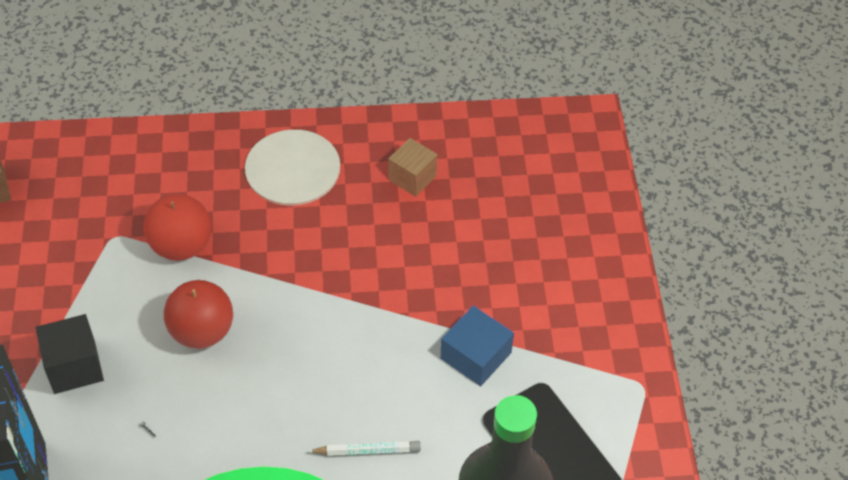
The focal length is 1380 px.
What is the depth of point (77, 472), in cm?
130.3
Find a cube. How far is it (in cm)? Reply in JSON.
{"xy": [412, 167], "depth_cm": 147.9}
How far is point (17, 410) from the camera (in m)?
1.190
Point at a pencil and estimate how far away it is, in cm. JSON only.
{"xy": [368, 448], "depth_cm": 131.1}
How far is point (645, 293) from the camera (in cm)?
143.3
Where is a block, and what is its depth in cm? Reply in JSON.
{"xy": [476, 345], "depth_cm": 134.8}
